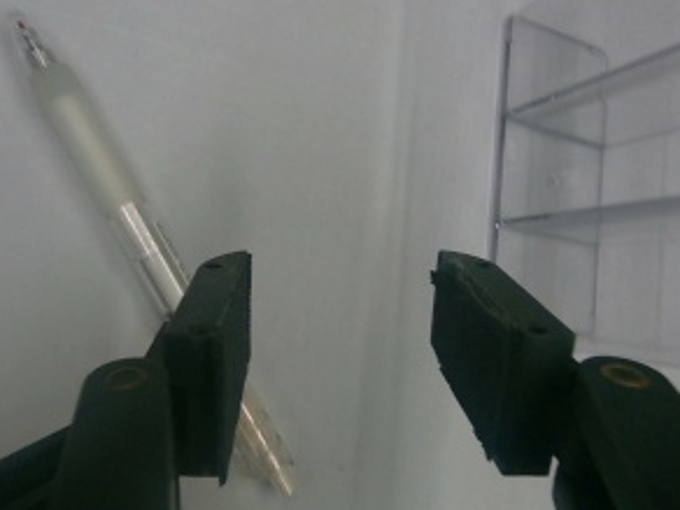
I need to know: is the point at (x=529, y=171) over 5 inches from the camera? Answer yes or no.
yes

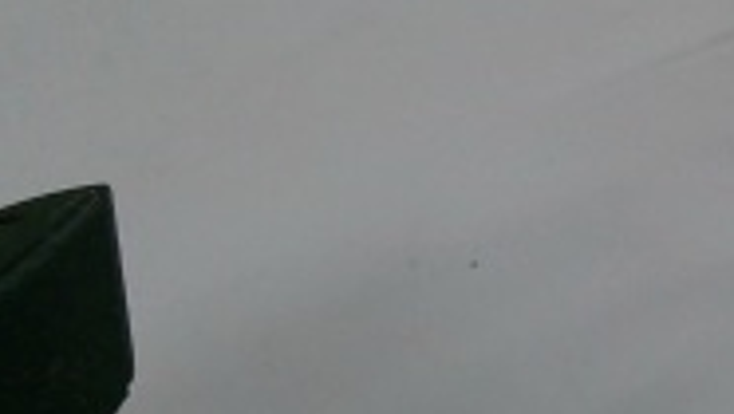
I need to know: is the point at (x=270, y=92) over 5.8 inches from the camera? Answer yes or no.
yes

